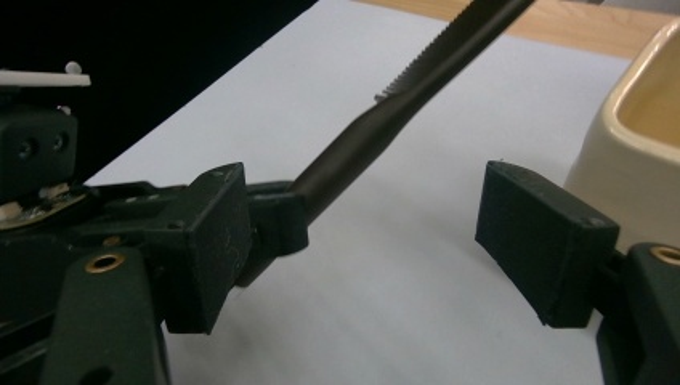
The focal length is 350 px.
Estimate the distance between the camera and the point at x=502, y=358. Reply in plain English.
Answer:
The distance between the lens and the point at x=502, y=358 is 189mm.
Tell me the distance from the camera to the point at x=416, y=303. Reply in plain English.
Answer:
Relative to the camera, the point at x=416, y=303 sits at a depth of 218mm.
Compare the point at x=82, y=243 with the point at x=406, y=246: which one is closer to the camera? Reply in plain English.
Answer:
Depth-wise, of the point at x=82, y=243 and the point at x=406, y=246, the nearer is the point at x=82, y=243.
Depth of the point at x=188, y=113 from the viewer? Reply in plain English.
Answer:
The camera sees the point at x=188, y=113 at a depth of 408mm.
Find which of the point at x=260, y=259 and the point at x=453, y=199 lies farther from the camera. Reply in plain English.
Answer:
In terms of distance to the camera, between the point at x=260, y=259 and the point at x=453, y=199 the larger belongs to the point at x=453, y=199.
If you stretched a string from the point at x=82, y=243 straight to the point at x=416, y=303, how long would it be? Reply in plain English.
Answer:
The segment joining the point at x=82, y=243 and the point at x=416, y=303 has a length of 179mm.
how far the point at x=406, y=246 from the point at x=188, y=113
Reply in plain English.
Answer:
The distance separating the point at x=406, y=246 and the point at x=188, y=113 is roughly 308mm.
